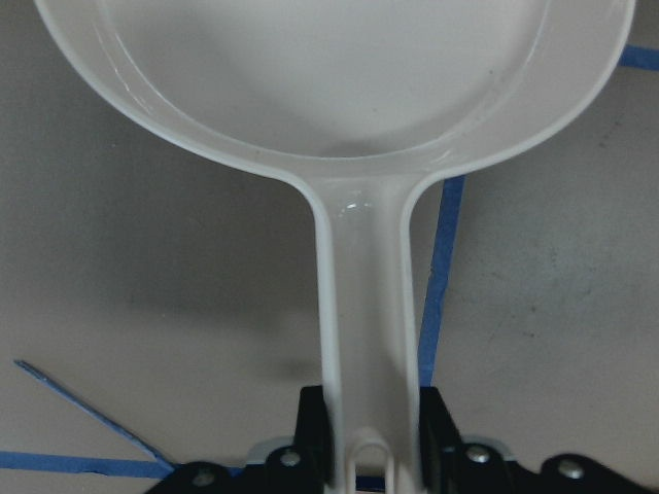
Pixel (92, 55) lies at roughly 157 mm from the camera.
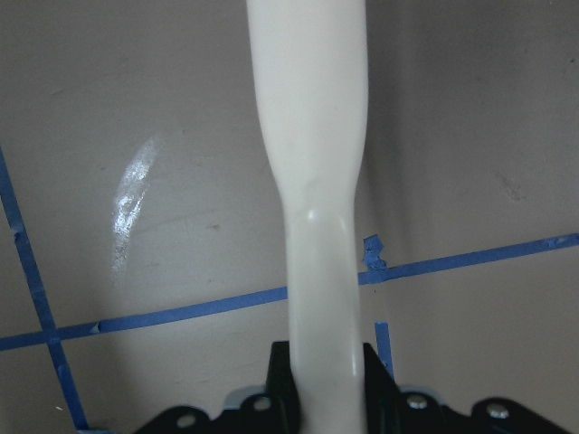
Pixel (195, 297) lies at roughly 306 mm from the camera.
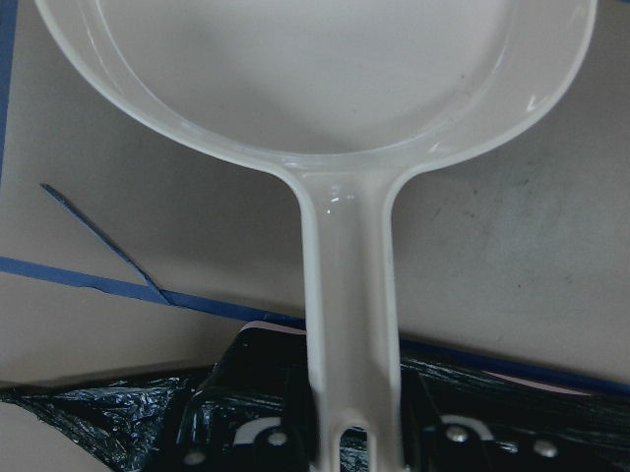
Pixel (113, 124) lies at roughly 271 mm from the camera.
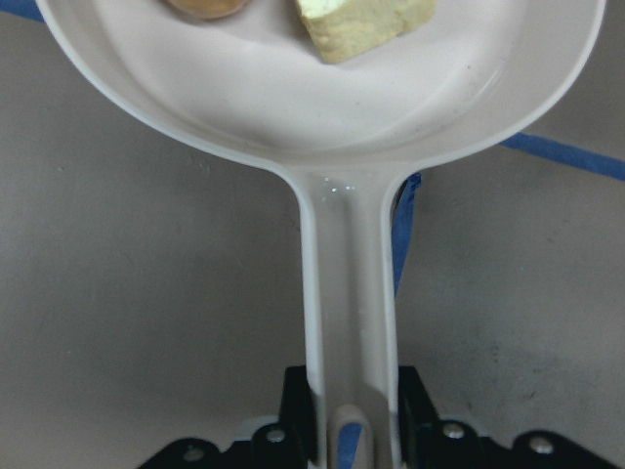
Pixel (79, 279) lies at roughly 211 mm from the camera.
